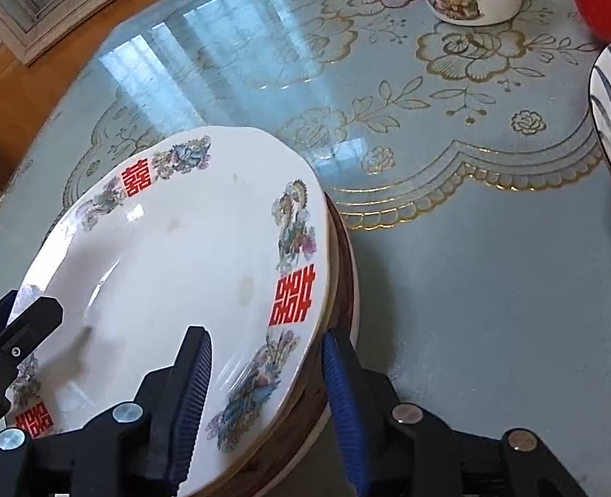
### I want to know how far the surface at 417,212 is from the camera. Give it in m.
0.192 m

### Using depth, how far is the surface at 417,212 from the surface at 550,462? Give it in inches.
5.7 in

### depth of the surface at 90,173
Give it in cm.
35.9 cm

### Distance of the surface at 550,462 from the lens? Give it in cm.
6.1 cm

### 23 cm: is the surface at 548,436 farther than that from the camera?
nope

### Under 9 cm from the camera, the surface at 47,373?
nope

